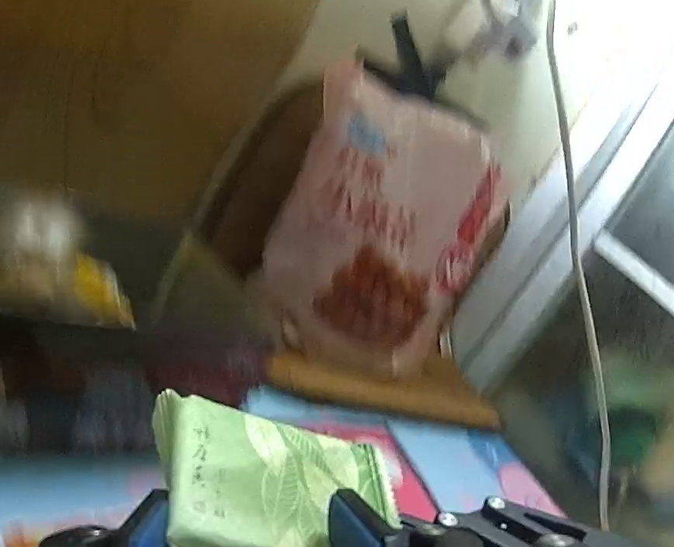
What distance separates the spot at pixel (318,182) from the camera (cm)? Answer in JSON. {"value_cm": 45.4}
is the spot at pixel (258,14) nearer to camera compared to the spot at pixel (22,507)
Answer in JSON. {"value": false}
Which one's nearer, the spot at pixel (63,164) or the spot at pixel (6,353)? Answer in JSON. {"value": "spot at pixel (6,353)"}
